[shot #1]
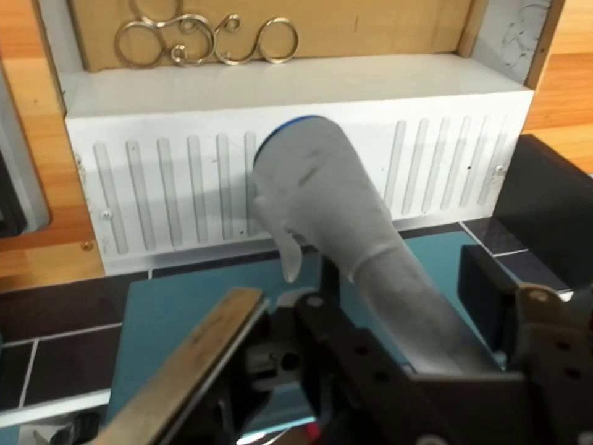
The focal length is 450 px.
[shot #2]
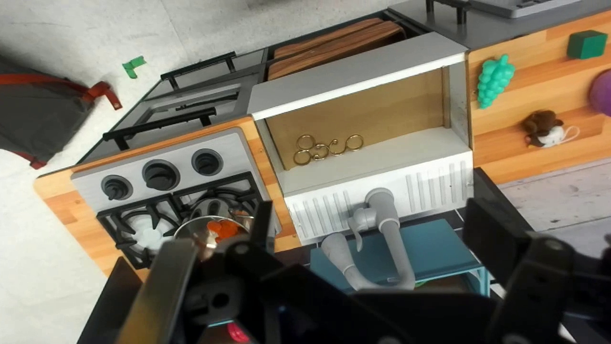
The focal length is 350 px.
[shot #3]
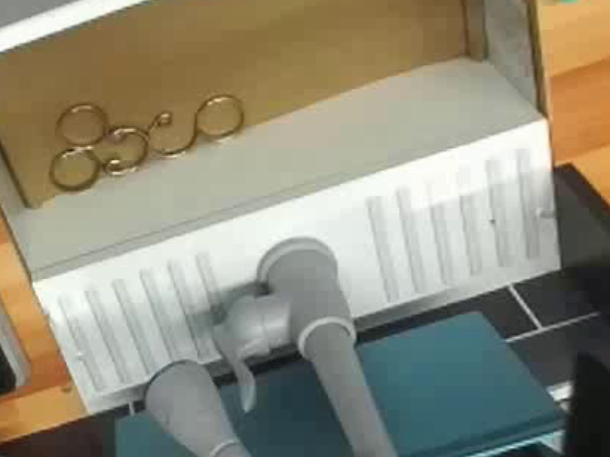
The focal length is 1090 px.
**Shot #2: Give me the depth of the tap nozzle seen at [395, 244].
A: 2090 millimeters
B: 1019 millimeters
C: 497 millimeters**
C

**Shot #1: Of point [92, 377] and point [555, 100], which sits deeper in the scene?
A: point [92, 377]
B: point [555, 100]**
B

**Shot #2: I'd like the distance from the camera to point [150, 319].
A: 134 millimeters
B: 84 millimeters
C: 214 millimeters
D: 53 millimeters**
B

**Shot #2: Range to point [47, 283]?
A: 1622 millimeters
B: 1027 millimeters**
A

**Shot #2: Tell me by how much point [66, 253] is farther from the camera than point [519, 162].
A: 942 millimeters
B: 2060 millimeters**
A

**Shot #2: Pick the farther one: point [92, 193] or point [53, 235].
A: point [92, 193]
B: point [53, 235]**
B

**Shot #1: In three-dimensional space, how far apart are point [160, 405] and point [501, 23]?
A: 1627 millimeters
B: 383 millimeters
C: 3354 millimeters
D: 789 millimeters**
B

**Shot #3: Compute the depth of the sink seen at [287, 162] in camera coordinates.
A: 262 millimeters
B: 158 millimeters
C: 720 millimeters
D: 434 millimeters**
C

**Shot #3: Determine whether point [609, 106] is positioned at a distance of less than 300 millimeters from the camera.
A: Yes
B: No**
B

